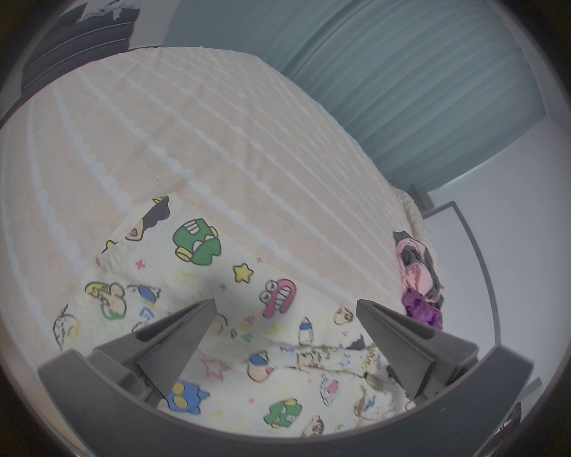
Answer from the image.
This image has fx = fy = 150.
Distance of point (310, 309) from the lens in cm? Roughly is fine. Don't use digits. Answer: twenty centimetres
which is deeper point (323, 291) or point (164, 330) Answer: point (323, 291)
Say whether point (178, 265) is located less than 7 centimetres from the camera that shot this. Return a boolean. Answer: false
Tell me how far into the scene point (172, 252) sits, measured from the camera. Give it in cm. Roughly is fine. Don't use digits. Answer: thirteen centimetres
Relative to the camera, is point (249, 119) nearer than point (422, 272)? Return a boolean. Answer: true
